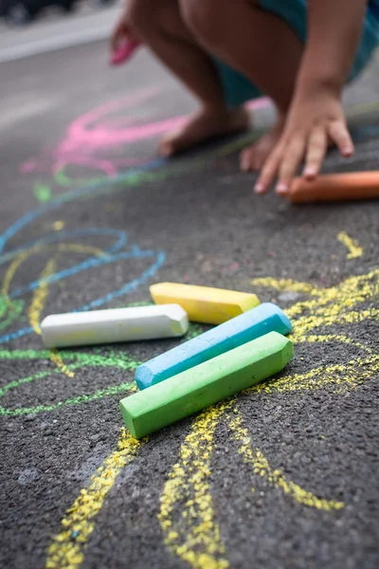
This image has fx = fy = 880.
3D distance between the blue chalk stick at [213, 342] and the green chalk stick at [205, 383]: 3.8 centimeters.
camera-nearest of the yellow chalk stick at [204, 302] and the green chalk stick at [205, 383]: The green chalk stick.
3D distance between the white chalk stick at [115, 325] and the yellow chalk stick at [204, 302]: 5.8 centimeters.
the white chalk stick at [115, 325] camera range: 55.4 centimeters.
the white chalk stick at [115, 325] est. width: 2.0 centimeters.
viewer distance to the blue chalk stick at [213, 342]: 51.0 centimeters.
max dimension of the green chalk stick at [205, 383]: 10.0 centimeters.
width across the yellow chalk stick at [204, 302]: 2.3 centimeters.
